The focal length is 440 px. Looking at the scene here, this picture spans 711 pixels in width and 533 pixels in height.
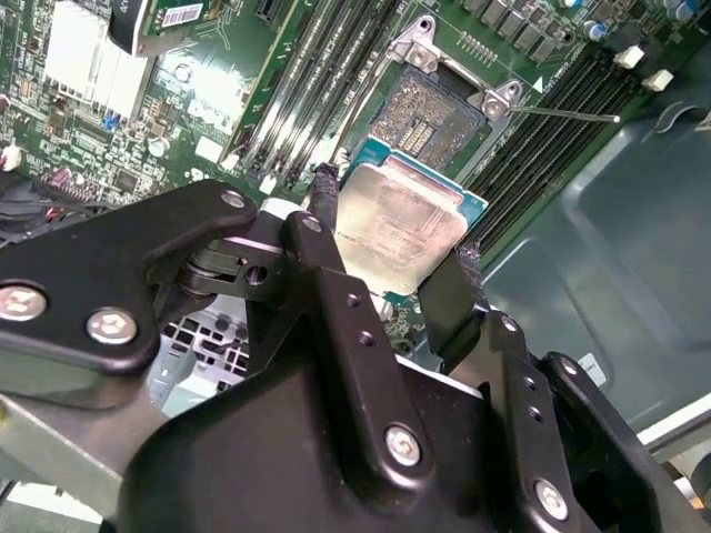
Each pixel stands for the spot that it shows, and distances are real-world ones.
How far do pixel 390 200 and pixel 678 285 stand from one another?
123 mm

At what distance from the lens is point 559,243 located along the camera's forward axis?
0.242 meters

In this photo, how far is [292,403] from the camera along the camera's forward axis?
2.68 inches

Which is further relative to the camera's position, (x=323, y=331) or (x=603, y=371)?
(x=603, y=371)

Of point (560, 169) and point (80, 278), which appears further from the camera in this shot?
point (560, 169)

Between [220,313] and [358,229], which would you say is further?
[220,313]

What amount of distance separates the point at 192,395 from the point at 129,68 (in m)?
0.176

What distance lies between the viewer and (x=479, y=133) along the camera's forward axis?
0.780ft

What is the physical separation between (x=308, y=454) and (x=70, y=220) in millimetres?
279

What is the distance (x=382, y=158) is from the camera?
135mm

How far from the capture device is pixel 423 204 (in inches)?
5.39

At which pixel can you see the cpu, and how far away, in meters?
(403,220), 0.140 meters

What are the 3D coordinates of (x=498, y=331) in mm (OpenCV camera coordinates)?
(39, 18, 118)

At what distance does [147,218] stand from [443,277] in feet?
0.312

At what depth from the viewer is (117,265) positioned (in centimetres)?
7.1

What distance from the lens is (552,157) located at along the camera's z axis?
0.243 m

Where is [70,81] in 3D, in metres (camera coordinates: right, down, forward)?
(-0.145, -0.094, 0.223)

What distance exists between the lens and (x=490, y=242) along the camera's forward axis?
0.276 meters
